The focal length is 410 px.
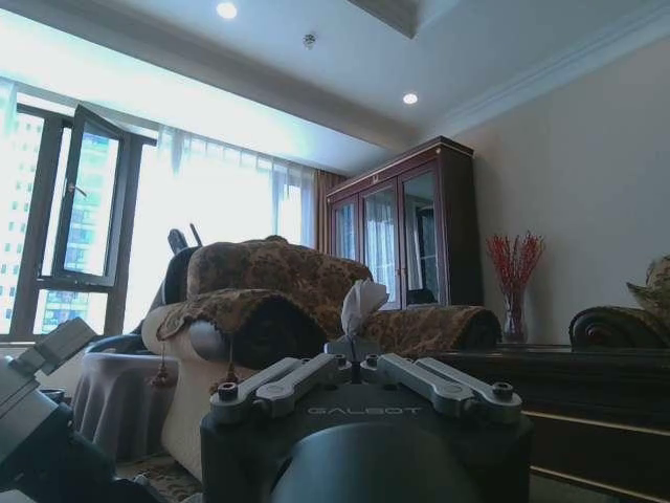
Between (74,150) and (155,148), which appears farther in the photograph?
(155,148)

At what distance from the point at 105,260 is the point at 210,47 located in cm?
182.6

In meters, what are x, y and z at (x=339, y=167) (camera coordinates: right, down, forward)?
(0.104, -0.901, 4.204)

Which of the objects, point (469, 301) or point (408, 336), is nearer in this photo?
point (408, 336)

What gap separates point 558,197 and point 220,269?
91.05 inches

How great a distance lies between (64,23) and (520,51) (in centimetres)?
292.2

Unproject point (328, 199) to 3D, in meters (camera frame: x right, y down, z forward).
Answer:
(-0.014, -0.573, 4.249)

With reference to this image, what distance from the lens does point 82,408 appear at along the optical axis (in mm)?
1767

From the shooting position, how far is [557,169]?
109.30 inches

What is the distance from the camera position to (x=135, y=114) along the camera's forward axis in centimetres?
325.1

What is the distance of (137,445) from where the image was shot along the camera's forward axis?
1731 millimetres

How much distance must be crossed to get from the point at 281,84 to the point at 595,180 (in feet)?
7.611

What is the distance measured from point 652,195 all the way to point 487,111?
139.5 centimetres

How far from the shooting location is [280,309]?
43.94 inches

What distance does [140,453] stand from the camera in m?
1.732

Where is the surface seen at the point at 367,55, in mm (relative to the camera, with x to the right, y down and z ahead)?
(271, -1410, 2869)

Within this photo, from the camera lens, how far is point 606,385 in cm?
61.2

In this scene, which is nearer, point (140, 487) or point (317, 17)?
point (140, 487)

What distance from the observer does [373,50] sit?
111.51 inches

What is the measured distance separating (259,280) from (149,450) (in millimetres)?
883

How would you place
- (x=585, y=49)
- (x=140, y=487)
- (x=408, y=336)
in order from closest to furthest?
(x=140, y=487) → (x=408, y=336) → (x=585, y=49)

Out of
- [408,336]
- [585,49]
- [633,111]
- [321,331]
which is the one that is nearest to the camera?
[321,331]

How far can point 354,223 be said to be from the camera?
3.883m
